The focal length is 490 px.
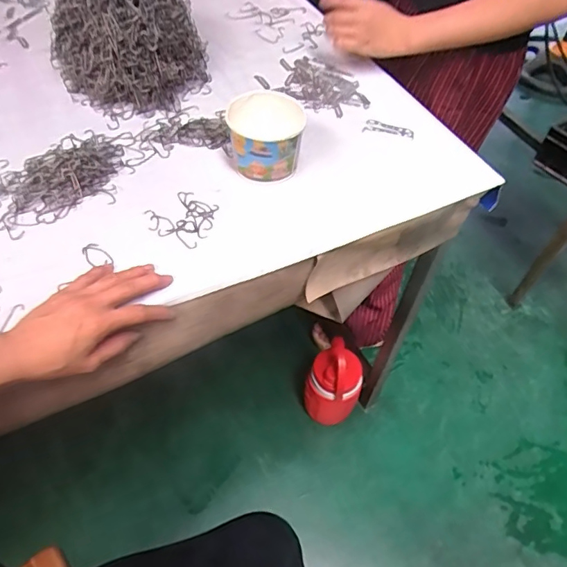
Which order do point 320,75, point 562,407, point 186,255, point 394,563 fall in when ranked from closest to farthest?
point 186,255
point 320,75
point 394,563
point 562,407

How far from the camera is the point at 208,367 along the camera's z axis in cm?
120.2

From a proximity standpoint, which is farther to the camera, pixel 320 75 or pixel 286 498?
pixel 286 498

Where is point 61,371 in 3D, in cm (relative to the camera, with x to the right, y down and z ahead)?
(-19.6, 7.7, 43.5)

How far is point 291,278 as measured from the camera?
556 mm

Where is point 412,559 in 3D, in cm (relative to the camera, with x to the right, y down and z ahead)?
(27.4, 58.7, 105.1)

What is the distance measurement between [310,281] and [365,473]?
0.739m

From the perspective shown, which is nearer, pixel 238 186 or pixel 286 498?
pixel 238 186

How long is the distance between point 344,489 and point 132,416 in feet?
1.679

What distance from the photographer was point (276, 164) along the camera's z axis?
0.576 m

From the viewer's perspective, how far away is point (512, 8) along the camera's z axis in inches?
25.81

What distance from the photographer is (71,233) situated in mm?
537

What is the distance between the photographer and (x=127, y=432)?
113.4cm

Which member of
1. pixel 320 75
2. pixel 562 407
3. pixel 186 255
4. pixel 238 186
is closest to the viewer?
pixel 186 255

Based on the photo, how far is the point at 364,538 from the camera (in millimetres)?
1067

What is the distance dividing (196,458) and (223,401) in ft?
0.474

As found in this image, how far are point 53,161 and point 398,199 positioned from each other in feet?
1.356

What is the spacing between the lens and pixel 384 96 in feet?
2.314

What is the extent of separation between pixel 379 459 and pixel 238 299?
2.590ft

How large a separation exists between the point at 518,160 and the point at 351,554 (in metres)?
1.401

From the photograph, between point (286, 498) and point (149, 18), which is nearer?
point (149, 18)

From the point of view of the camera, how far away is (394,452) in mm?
1167

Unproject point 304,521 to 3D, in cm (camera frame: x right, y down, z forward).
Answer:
(4.6, 51.7, 107.1)
